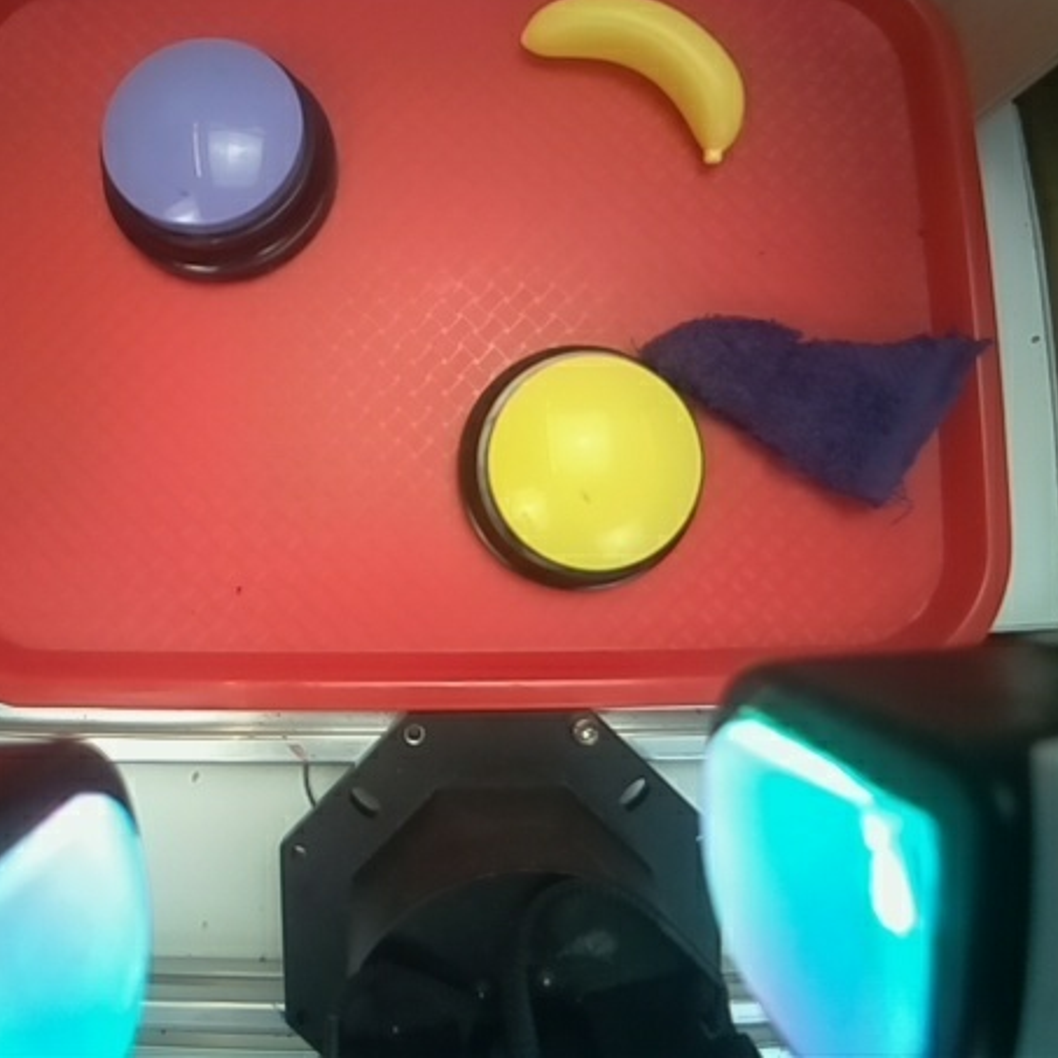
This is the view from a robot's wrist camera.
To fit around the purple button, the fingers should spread 6.9 centimeters.
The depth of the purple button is 25.4 centimeters.
